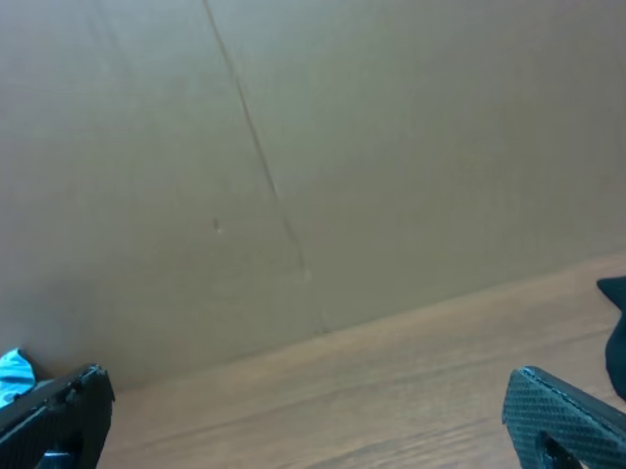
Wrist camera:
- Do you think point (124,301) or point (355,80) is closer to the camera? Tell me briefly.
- Point (355,80), it seems.
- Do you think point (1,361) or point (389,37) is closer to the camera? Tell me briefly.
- Point (389,37), it seems.
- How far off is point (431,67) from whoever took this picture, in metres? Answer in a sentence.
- Point (431,67) sits about 0.547 m away.
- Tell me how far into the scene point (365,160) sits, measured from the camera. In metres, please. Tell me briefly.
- Roughly 0.588 m.
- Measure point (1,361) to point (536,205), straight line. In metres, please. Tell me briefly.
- Approximately 0.861 m.
